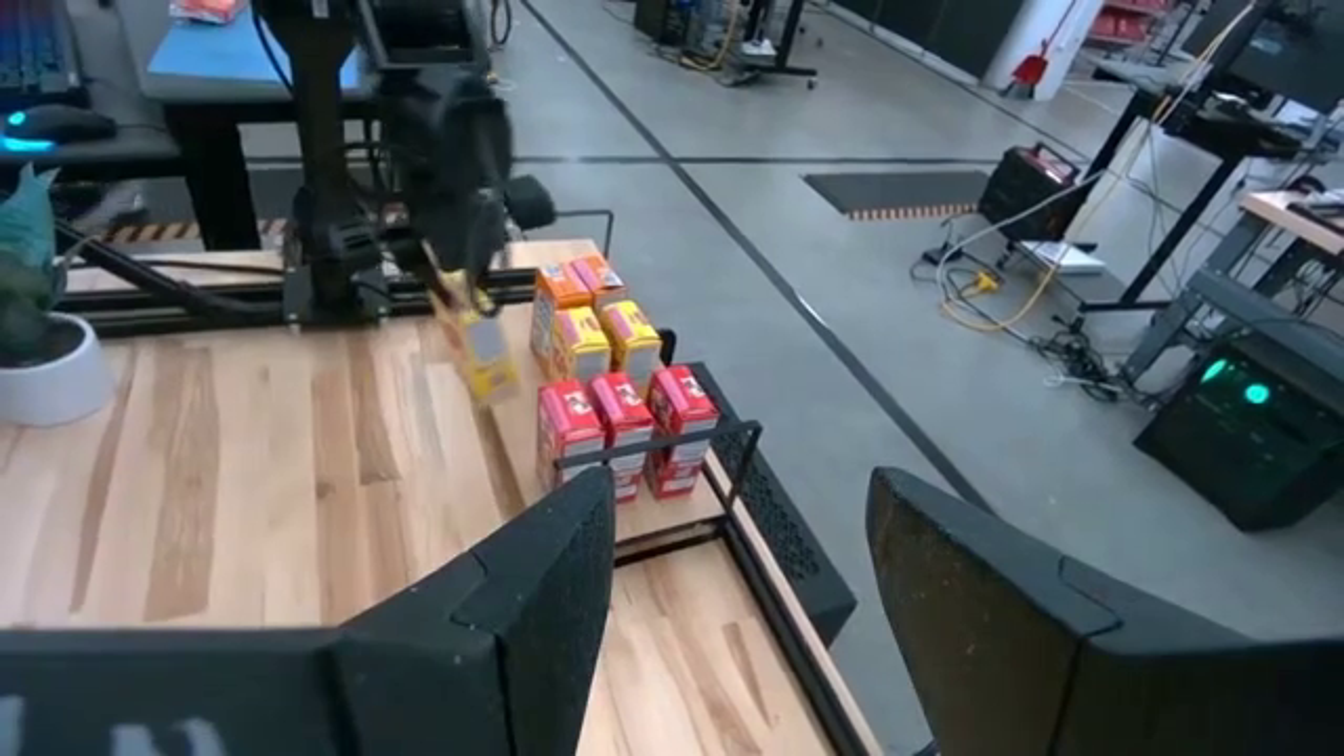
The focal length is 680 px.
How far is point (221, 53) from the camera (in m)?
1.106
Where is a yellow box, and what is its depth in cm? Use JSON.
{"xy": [473, 332], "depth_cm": 64.0}
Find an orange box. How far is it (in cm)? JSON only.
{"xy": [595, 271], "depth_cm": 80.7}
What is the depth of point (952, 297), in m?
3.100
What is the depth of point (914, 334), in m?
2.789
